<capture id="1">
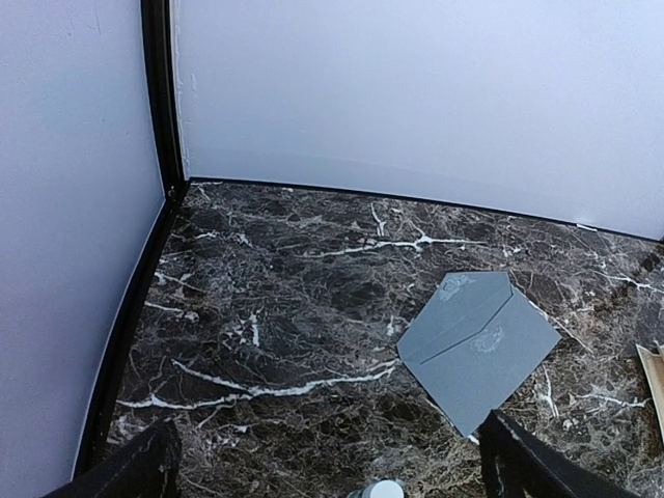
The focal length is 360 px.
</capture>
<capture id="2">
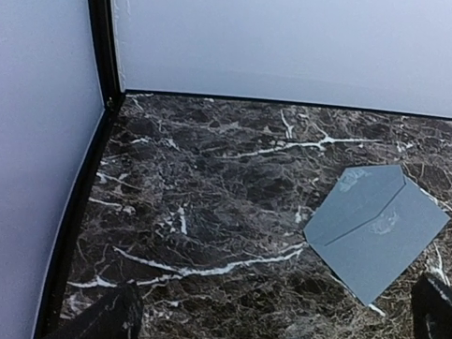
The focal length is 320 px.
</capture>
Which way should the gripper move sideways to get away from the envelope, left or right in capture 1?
left
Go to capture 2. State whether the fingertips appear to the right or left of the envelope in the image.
left
